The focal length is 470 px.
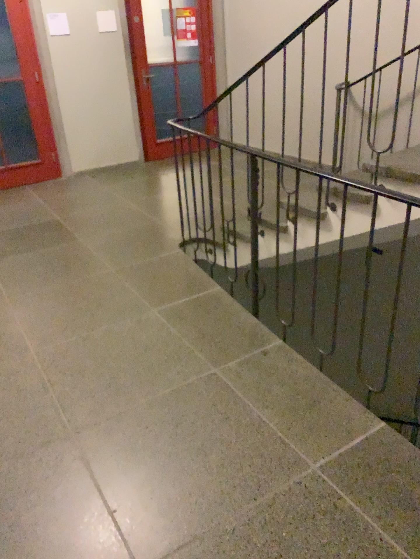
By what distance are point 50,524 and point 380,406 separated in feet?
4.22

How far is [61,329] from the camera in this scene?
8.55ft

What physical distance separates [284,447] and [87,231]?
272 cm

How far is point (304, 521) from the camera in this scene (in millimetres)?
1509

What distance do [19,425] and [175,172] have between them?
2.06m

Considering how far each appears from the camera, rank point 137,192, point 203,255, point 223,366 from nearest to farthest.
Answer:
1. point 223,366
2. point 203,255
3. point 137,192

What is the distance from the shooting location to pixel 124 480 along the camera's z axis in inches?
66.2

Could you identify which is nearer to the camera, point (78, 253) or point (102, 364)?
point (102, 364)

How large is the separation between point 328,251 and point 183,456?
4.79ft

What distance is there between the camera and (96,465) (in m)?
1.75

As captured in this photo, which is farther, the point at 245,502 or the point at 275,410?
the point at 275,410

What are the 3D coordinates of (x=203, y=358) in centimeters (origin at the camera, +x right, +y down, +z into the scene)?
(-3, 42, 232)

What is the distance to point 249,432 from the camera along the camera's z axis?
1858 mm

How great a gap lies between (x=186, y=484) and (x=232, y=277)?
5.04 feet

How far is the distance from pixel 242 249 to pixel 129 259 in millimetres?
836

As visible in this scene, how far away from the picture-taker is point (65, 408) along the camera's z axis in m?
2.03

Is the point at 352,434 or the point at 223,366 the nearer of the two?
the point at 352,434

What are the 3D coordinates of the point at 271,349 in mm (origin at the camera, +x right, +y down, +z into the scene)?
(311, 380, 2340)

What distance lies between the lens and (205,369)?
2244 mm

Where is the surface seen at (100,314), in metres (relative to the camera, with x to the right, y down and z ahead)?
(-0.63, 0.24, 2.73)

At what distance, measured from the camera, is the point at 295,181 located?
2.24 metres

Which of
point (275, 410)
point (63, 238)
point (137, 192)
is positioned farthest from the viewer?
point (137, 192)

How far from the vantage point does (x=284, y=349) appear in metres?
2.34
